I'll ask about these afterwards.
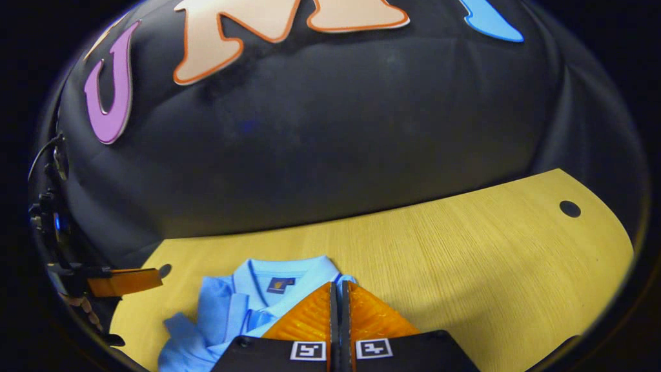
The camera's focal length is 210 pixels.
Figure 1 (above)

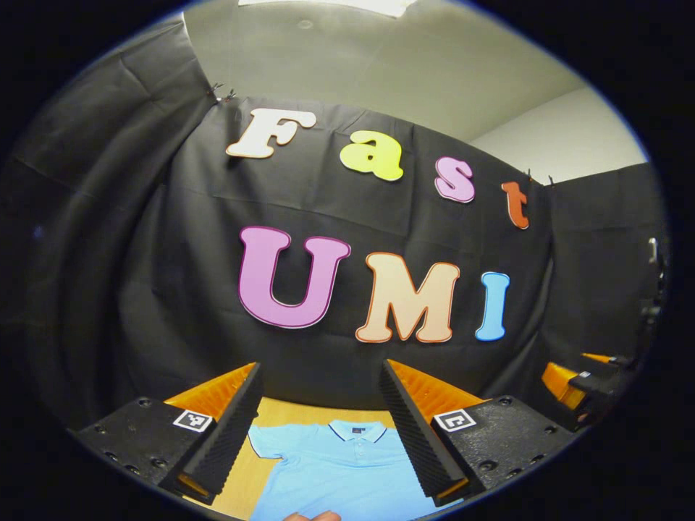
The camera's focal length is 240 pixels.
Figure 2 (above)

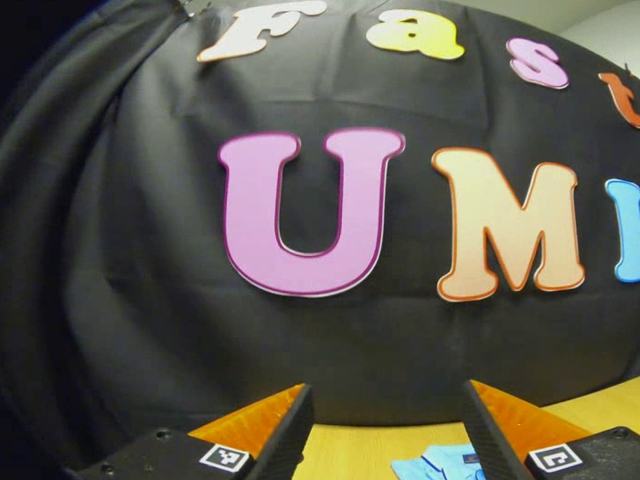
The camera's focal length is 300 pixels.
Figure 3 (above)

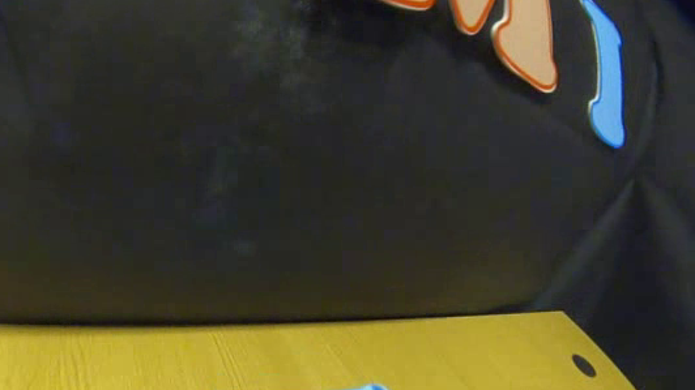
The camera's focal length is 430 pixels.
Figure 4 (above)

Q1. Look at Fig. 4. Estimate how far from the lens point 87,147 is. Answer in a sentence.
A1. Its depth is about 21.0 cm.

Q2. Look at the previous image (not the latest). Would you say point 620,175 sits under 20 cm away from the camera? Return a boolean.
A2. False

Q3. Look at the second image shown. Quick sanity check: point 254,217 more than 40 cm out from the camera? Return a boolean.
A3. True

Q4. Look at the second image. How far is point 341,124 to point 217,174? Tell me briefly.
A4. Around 52.6 cm, point to point.

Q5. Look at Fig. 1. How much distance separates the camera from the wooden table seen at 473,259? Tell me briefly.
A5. 19.6 cm from the camera.

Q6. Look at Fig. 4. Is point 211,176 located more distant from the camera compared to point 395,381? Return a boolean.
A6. False

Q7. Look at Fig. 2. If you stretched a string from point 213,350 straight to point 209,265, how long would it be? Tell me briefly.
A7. Close to 30.6 cm.

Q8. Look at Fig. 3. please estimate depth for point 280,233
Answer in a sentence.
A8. The depth is 48.8 cm.

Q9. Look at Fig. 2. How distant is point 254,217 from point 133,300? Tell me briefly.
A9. Just about 52.6 cm.

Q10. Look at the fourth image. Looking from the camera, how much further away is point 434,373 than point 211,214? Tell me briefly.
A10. Close to 11.4 cm.

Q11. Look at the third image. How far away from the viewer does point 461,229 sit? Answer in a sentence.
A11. That's 44.5 cm.

